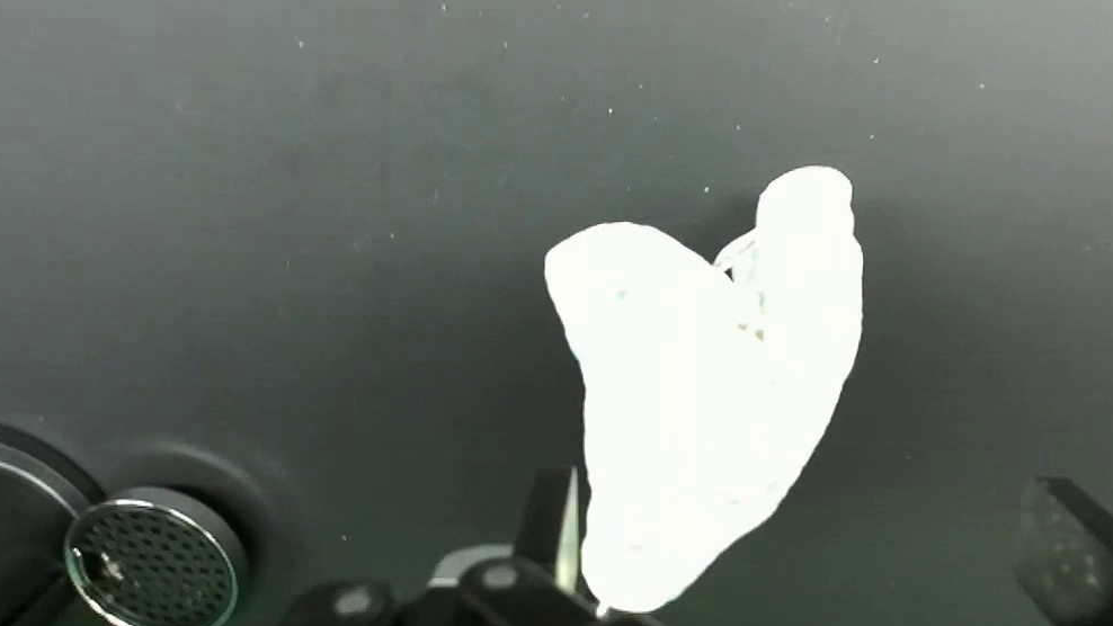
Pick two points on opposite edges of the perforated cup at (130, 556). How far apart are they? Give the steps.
True size ~ 9.3 cm
Edge pixels: (65, 540), (242, 584)
Size in the image = sqrt((242 - 65)**2 + (584 - 540)**2) = 182 px
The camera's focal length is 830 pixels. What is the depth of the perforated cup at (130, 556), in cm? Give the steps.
Depth = focal length * true size / size in the image = 830 * 9.3 / 182 = 42.4 cm
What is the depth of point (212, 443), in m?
0.447
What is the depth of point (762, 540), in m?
0.478
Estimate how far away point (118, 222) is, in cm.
39.4
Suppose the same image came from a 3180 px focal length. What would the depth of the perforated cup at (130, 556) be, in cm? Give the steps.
Depth = focal length * true size / size in the image = 3180 * 9.3 / 182 = 162.5 cm
